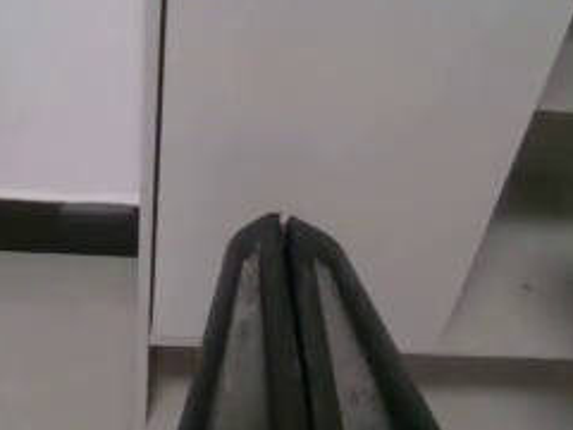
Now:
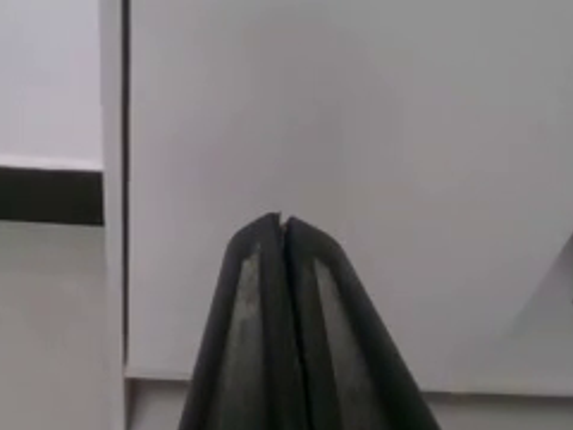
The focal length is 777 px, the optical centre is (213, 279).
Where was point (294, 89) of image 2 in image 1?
[292, 77]
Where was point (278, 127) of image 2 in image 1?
[280, 108]
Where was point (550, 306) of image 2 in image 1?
[502, 288]
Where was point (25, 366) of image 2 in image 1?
[59, 364]
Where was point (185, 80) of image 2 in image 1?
[213, 71]
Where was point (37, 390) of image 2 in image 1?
[70, 383]
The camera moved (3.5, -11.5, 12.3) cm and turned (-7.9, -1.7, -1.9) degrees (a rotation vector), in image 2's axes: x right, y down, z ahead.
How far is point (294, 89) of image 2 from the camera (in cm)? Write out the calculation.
Match in image 1: (292, 77)
Lens distortion: small
Corrected for the turn = (292, 77) rotated by (7.9, 1.7, 1.9) degrees = (329, -40)
Shift in y = -40 - 89 = -129 px
Pixels from centre = -40 - 279 = -319 px
Depth = (focal length * move down - pixels from centre * move ahead) / shift = (777 * (-11.5) - (-319) * 12.3) / (-129) = (-8935.5 - (-3923.7)) / (-129) = -5011.8 / (-129) = 38.9 cm
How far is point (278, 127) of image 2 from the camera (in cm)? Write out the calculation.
Match in image 1: (280, 108)
Lens distortion: small
Corrected for the turn = (280, 108) rotated by (7.9, 1.7, 1.9) degrees = (314, -6)
Shift in y = -6 - 127 = -133 px
Pixels from centre = -6 - 279 = -285 px
Depth = (focal length * move down - pixels from centre * move ahead) / shift = (777 * (-11.5) - (-285) * 12.3) / (-133) = (-8935.5 - (-3505.5)) / (-133) = -5430 / (-133) = 40.8 cm
